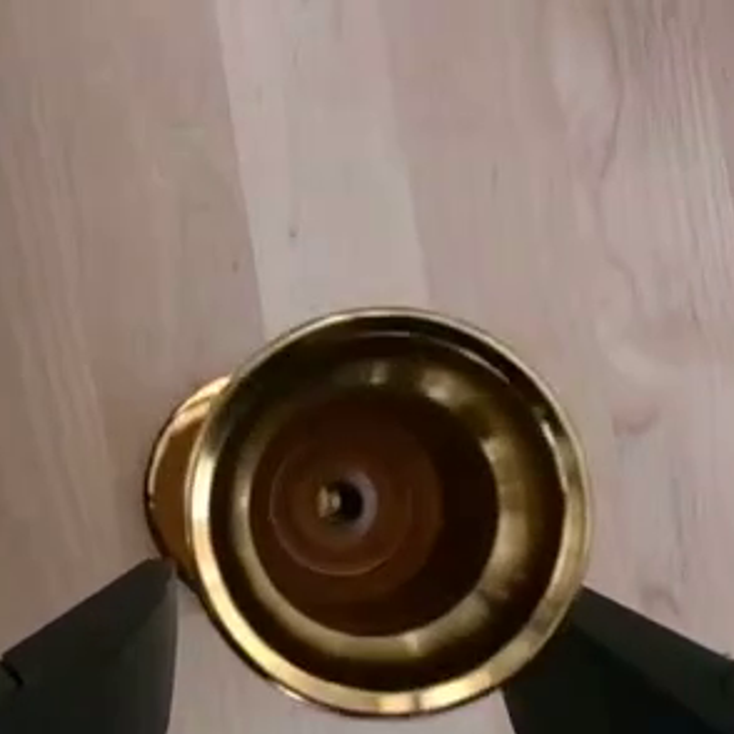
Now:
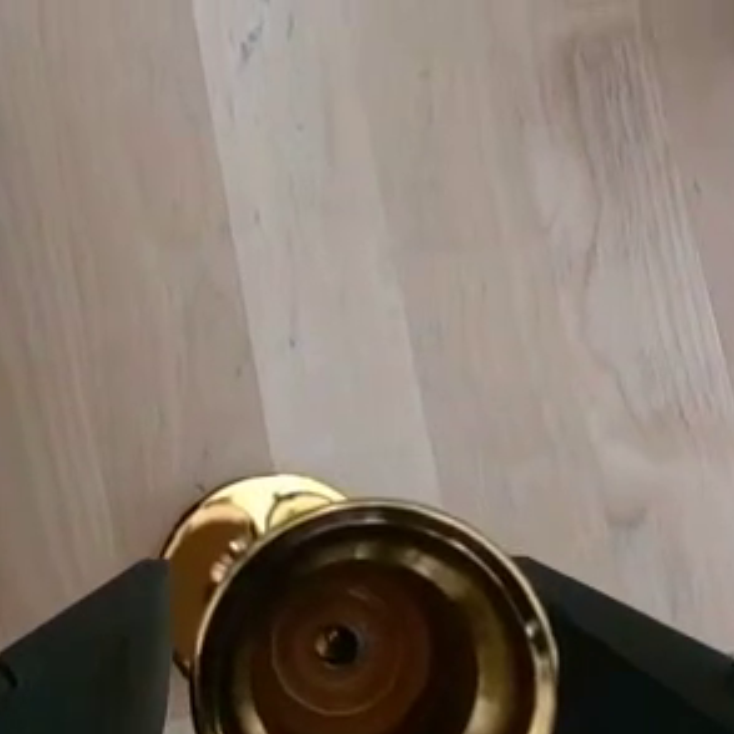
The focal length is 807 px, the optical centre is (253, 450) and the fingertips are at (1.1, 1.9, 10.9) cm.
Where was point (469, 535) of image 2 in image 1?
[490, 346]
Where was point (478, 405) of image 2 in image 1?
[485, 303]
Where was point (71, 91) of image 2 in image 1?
out of view
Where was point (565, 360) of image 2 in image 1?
[577, 257]
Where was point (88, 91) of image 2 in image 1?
out of view
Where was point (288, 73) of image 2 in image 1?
out of view
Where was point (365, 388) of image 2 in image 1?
[368, 283]
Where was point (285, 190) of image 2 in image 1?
[289, 66]
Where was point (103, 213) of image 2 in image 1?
[94, 86]
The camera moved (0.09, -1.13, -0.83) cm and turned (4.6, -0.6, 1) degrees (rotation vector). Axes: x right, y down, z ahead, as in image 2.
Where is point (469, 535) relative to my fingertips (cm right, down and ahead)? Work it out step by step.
Same point in image 1: (490, 346)
Lens distortion: small
Corrected for the turn = (490, 346) rotated by (-4.6, 0.6, -1) degrees = (496, 407)
Parallax in y = 407 - 535 = -128 px
Pixels from centre = 407 - 450 = -43 px
Depth = (focal length * move down - pixels from centre * move ahead) / parallax = (807 * (-1.13) - (-43) * (-0.83)) / (-128) = (-911.91 - 35.69) / (-128) = -947.6 / (-128) = 7.4 cm
Right of the camera = (x - centre x) * depth / focal length = (469 - 253) * 7.4 / 807 = 2.0 cm
Down from the camera = (y - centre y) * depth / focal length = (535 - 450) * 7.4 / 807 = 0.8 cm
Offset = (right, down, depth) - fingertips = (2.0, 0.8, 7.4) - (1.1, 1.9, 10.9) = (0.9, -1.1, -3.5) cm
If I closed now, would that point be between the fingertips? no
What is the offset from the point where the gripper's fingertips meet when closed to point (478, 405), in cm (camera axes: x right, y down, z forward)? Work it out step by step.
Same point in image 1: (485, 303)
Lens distortion: small
Corrected for the turn = (485, 303) rotated by (-4.6, 0.6, -1) degrees = (489, 365)
Parallax in y = 365 - 405 = -40 px
Pixels from centre = 365 - 450 = -85 px
Depth = (focal length * move down - pixels from centre * move ahead) / parallax = (807 * (-1.13) - (-85) * (-0.83)) / (-40) = (-911.91 - 70.55) / (-40) = -982.46 / (-40) = 24.6 cm
Right of the camera = (x - centre x) * depth / focal length = (478 - 253) * 24.6 / 807 = 6.9 cm
Down from the camera = (y - centre y) * depth / focal length = (405 - 450) * 24.6 / 807 = -1.4 cm
Offset = (right, down, depth) - fingertips = (6.9, -1.4, 24.6) - (1.1, 1.9, 10.9) = (5.8, -3.3, 13.7) cm
If I closed now, would that point be between the fingertips? no
